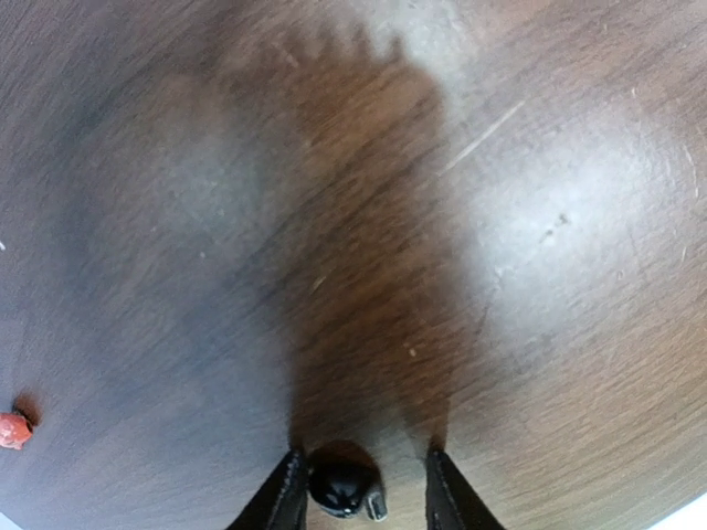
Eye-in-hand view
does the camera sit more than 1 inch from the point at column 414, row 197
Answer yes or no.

yes

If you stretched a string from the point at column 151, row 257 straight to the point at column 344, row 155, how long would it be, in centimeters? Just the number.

4.3

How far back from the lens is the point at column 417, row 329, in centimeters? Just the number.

7.2

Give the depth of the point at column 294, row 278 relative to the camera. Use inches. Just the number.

2.7

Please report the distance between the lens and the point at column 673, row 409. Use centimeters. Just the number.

8.6

